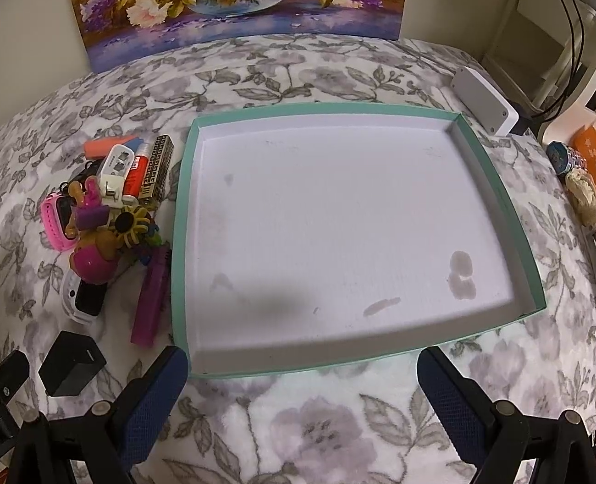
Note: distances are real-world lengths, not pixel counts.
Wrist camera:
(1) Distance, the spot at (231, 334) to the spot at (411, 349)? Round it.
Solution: About 5 inches.
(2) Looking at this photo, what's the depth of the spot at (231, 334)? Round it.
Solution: About 7 inches.
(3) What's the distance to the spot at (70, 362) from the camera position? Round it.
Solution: About 5 inches.
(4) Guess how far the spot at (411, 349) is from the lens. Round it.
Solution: About 7 inches.
